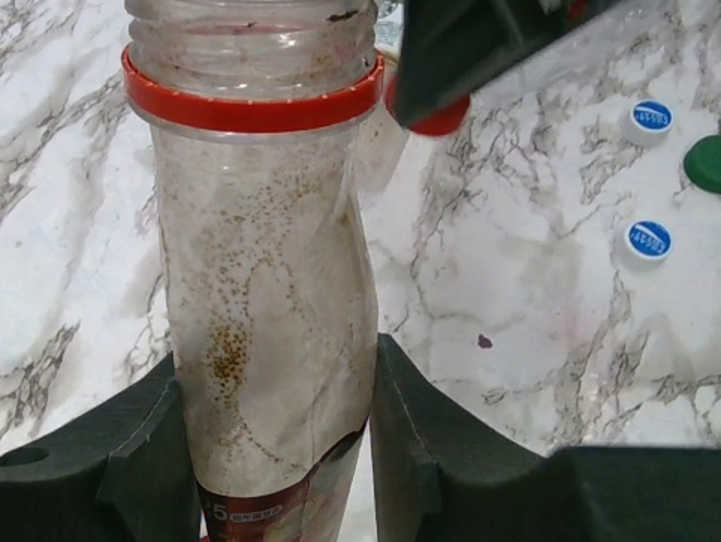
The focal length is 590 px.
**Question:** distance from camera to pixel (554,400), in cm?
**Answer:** 34.4

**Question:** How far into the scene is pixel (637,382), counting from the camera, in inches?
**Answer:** 13.7

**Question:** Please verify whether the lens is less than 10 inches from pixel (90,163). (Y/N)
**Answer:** N

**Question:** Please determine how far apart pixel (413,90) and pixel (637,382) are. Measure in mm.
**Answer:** 222

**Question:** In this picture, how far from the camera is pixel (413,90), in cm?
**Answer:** 24.4

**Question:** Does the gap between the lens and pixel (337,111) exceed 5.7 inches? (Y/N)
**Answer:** N

